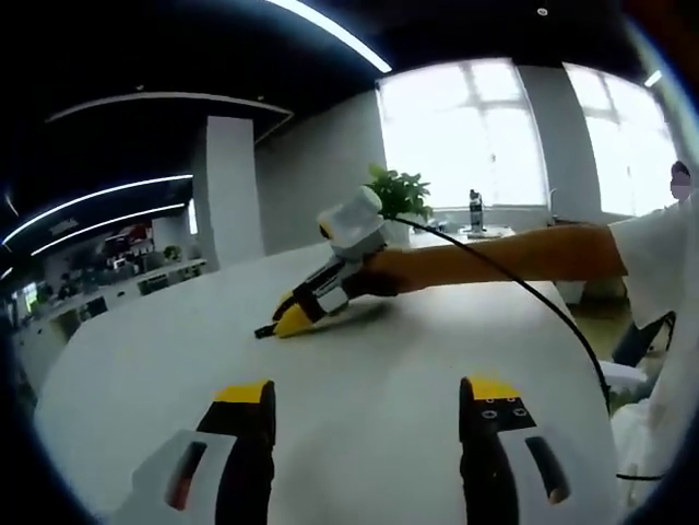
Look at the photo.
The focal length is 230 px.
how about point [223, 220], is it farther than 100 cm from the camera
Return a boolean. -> true
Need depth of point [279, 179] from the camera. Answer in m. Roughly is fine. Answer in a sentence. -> Relative to the camera, point [279, 179] sits at a depth of 3.17 m.
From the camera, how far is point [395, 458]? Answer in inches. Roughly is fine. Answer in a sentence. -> Looking through the camera, point [395, 458] is about 4 in away.
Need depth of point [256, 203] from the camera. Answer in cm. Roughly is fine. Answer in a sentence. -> The depth of point [256, 203] is 269 cm.
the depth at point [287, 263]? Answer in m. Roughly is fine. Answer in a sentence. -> Seen from the camera, point [287, 263] lies at a depth of 0.83 m.
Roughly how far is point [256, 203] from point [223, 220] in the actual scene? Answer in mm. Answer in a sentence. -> The distance from point [256, 203] to point [223, 220] is 513 mm.
